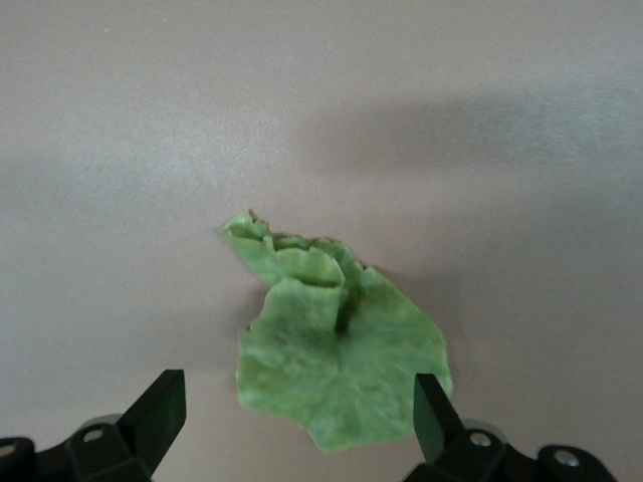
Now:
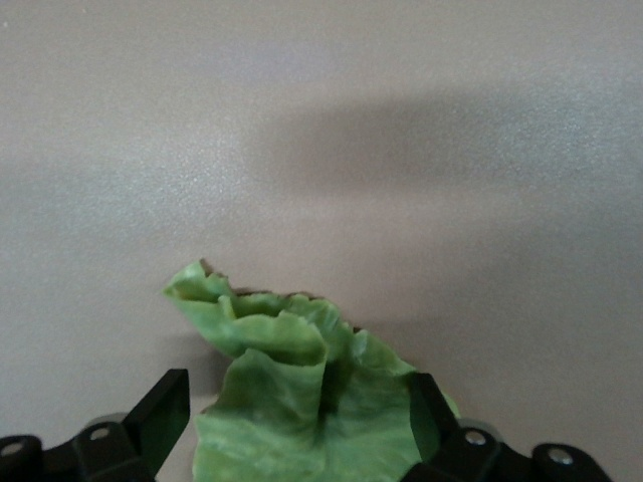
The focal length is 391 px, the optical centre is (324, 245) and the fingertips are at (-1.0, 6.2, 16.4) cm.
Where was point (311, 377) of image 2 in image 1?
[331, 299]
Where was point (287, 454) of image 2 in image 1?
[310, 360]
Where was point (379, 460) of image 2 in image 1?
[378, 369]
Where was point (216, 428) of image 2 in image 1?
[255, 341]
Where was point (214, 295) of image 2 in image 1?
[259, 236]
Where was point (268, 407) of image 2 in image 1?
[298, 322]
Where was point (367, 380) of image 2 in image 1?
[373, 304]
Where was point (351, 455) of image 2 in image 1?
[357, 363]
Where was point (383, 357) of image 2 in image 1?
[385, 289]
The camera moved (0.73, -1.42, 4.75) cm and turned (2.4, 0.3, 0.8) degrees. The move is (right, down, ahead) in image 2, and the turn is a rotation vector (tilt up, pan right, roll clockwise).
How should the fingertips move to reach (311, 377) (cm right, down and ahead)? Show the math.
Match in image 1: (331, 299)
Lens distortion: small
Corrected for the turn = (331, 299) rotated by (-2.4, -0.3, -0.8) degrees = (330, 316)
Disparity in y = 316 − 377 = -61 px
Pixels from centre = 316 − 245 = 71 px
Depth = (focal length × move down − pixels from centre × move ahead) / disparity = (391 × (-1.42) − 71 × 4.75) / (-61) = (-555.22 − 337.25) / (-61) = -892.47 / (-61) = 14.6 cm
Right of the camera = (x − centre x) × depth / focal length = (311 − 324) × 14.6 / 391 = -0.5 cm
Down from the camera = (y − centre y) × depth / focal length = (377 − 245) × 14.6 / 391 = 4.9 cm
From the fingertips = (right, down, depth) − fingertips = (-0.5, 4.9, 14.6) − (-1.0, 6.2, 16.4) = (0.5, -1.3, -1.8) cm
Between the fingers? maybe
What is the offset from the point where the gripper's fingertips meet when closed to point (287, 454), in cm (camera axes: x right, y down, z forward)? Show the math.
Match in image 1: (310, 360)
Lens distortion: small
Corrected for the turn = (310, 360) rotated by (-2.4, -0.3, -0.8) degrees = (309, 378)
Disparity in y = 378 − 454 = -76 px
Pixels from centre = 378 − 245 = 133 px
Depth = (focal length × move down − pixels from centre × move ahead) / disparity = (391 × (-1.42) − 133 × 4.75) / (-76) = (-555.22 − 631.75) / (-76) = -1186.97 / (-76) = 15.6 cm
Right of the camera = (x − centre x) × depth / focal length = (287 − 324) × 15.6 / 391 = -1.5 cm
Down from the camera = (y − centre y) × depth / focal length = (454 − 245) × 15.6 / 391 = 8.3 cm
From the fingertips = (right, down, depth) − fingertips = (-1.5, 8.3, 15.6) − (-1.0, 6.2, 16.4) = (-0.5, 2.1, -0.8) cm
Between the fingers? no
